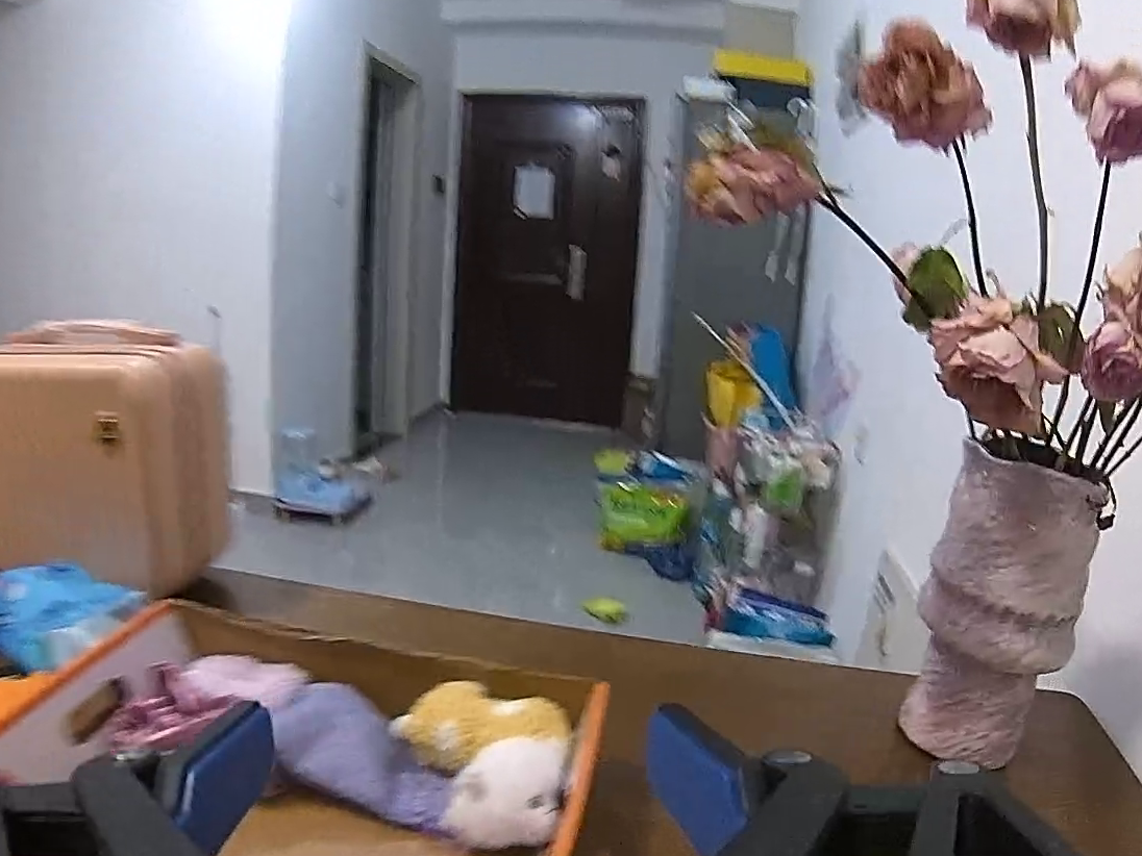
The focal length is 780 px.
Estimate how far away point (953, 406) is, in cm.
113.2
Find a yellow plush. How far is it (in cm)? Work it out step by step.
Position in the image: (451, 720)
Opposite edges: (404, 740), (551, 701)
Size in pixels = √((551 - 404)² + (740 - 701)²) = 152 px
True size ≈ 9.6 cm
Distance = focal length · true size / size in pixels = 780 · 9.6 / 152 = 49.3 cm
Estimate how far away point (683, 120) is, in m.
2.65
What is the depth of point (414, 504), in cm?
334.3
